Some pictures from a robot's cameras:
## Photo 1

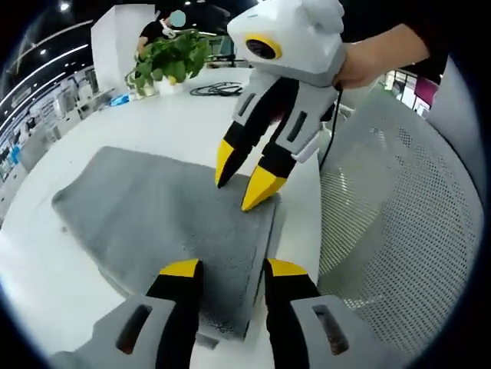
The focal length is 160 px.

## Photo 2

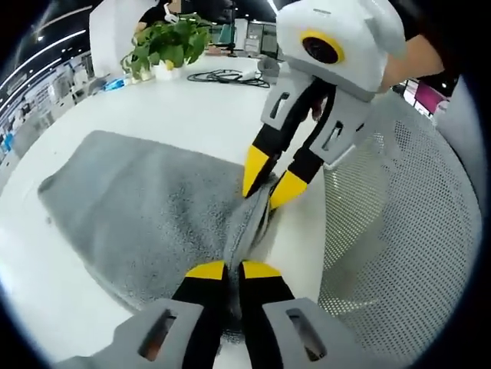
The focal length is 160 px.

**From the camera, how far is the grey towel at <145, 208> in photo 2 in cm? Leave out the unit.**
13.9

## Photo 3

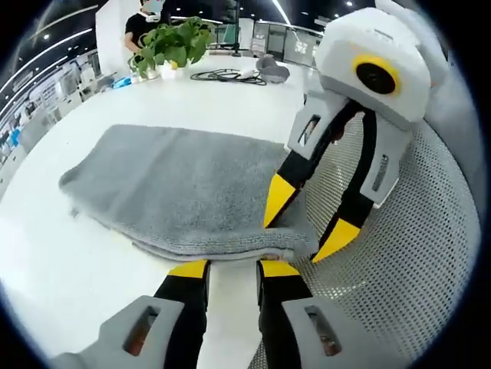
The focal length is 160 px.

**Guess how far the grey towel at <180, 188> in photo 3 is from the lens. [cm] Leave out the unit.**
16.9

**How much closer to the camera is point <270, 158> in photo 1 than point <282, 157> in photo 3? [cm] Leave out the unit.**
8.2

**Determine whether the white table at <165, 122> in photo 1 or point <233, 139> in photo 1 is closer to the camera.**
point <233, 139> in photo 1

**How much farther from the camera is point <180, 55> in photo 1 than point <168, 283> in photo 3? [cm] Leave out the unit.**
36.2

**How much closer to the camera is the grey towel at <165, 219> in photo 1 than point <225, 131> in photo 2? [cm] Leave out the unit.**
10.3

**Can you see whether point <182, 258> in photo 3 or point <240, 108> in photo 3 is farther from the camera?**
point <240, 108> in photo 3

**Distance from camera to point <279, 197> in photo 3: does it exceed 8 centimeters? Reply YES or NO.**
YES.

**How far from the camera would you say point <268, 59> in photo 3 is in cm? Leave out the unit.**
54.7

